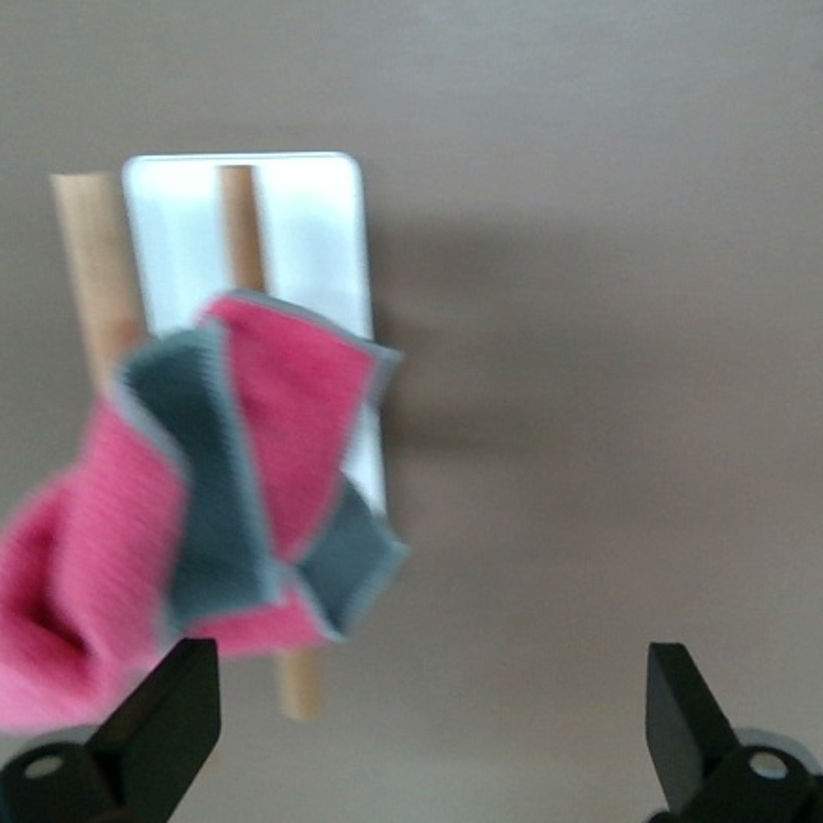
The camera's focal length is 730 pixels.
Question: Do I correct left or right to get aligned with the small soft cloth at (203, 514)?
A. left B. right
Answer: A. left

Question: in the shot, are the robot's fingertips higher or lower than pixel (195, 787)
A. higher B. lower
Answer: A. higher

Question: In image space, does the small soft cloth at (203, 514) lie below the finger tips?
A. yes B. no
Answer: B. no

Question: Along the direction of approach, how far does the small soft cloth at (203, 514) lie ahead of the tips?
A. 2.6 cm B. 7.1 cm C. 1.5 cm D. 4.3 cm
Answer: B. 7.1 cm

